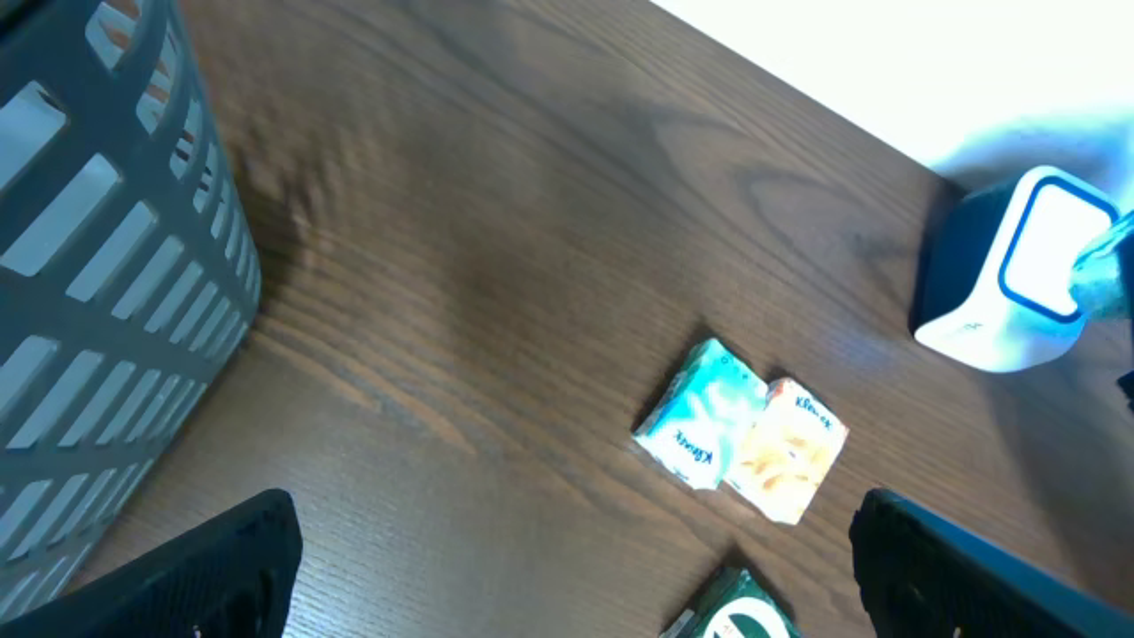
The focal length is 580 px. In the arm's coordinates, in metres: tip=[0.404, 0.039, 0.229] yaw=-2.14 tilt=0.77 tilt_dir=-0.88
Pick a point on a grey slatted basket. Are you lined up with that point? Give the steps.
Grey slatted basket: pixel (128, 250)
Where the gripper would land, going straight down: (444, 490)
Gap right in the picture ≈ -0.116 m
Gap up in the picture ≈ 0.075 m
Picture right, in the arm's axes = (cos(yaw), sin(yaw)) = (cos(-2.14), sin(-2.14)) = (-0.539, -0.842)
Picture up, in the arm's axes = (-sin(yaw), cos(yaw)) = (0.842, -0.539)
Move = gap right × picture right + gap up × picture up = -0.116 × (-0.539, -0.842) + 0.075 × (0.842, -0.539) = (0.126, 0.057) m
Target = tip + move = (0.404, 0.039) + (0.126, 0.057) = (0.530, 0.096) m
Distance to move = √(0.126² + 0.057²) = 0.138 m
Lined up (within 0.02 m)? 0.138 ≥ 0.02, so no
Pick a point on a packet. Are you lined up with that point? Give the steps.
Packet: pixel (702, 417)
Where the gripper would land, going straight down: (444, 490)
Gap right in the picture ≈ 0.139 m
Gap up in the picture ≈ 0.042 m
Picture right, in the arm's axes = (cos(yaw), sin(yaw)) = (cos(-2.14), sin(-2.14)) = (-0.539, -0.842)
Picture up, in the arm's axes = (-sin(yaw), cos(yaw)) = (0.842, -0.539)
Move = gap right × picture right + gap up × picture up = 0.139 × (-0.539, -0.842) + 0.042 × (0.842, -0.539) = (-0.040, -0.140) m
Target = tip + move = (0.404, 0.039) + (-0.040, -0.140) = (0.364, -0.101) m
Distance to move = √((-0.040)² + (-0.140)²) = 0.146 m
Lined up (within 0.02 m)? 0.146 ≥ 0.02, so no
